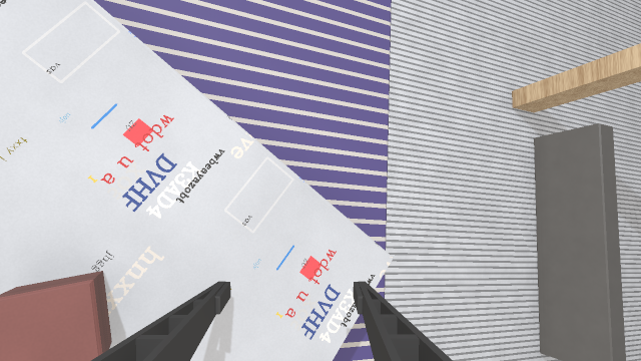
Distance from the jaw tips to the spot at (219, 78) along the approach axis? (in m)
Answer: 0.056
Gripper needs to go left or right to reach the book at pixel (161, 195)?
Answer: left
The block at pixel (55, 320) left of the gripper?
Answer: yep
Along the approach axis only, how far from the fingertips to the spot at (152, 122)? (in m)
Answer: 0.006
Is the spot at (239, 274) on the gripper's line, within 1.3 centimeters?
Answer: nope
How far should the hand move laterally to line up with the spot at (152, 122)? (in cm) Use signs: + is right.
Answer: -5.8
